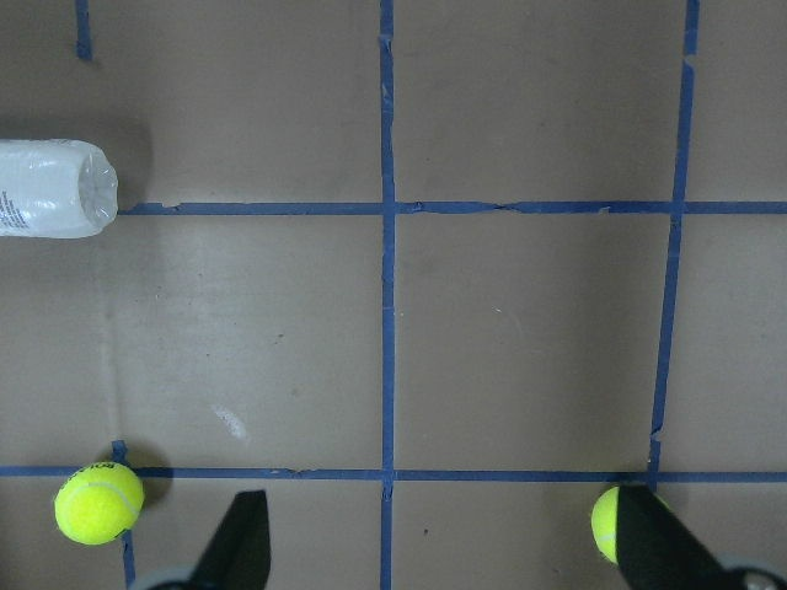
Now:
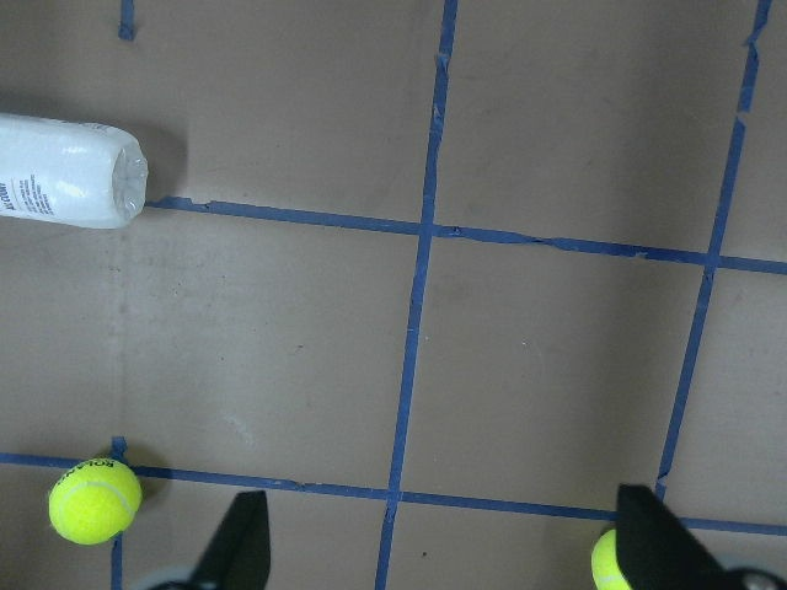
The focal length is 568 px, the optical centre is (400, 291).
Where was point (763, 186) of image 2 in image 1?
[719, 127]
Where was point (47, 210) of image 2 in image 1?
[22, 224]
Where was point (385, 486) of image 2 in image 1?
[379, 466]
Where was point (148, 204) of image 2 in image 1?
[121, 212]
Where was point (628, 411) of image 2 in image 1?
[612, 368]
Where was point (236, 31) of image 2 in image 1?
[185, 37]
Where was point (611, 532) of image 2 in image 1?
[609, 493]
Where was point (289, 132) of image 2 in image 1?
[246, 128]
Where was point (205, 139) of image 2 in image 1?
[168, 144]
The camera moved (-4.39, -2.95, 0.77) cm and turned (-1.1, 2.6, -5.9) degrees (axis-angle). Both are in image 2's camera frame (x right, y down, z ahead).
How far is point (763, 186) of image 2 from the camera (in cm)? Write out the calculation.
Same point in image 1: (719, 127)
Lens distortion: small
Corrected for the turn = (719, 127) rotated by (1.1, -2.6, 5.9) degrees = (703, 151)
Parallax in x = 703 - 763 = -60 px
Pixels from centre = 703 - 400 = 303 px
Depth = (focal length * move right - pixels from centre * move ahead) / parallax = (568 * (-4.39) - 303 * 0.77) / (-60) = (-2493.52 - 233.31) / (-60) = -2726.83 / (-60) = 45.4 cm
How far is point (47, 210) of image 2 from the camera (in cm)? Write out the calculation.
Same point in image 1: (22, 224)
Lens distortion: small
Corrected for the turn = (22, 224) rotated by (1.1, -2.6, 5.9) degrees = (-8, 169)
Parallax in x = -8 - 47 = -55 px
Pixels from centre = -8 - 400 = -408 px
Depth = (focal length * move right - pixels from centre * move ahead) / parallax = (568 * (-4.39) - (-408) * 0.77) / (-55) = (-2493.52 - (-314.16)) / (-55) = -2179.36 / (-55) = 39.6 cm
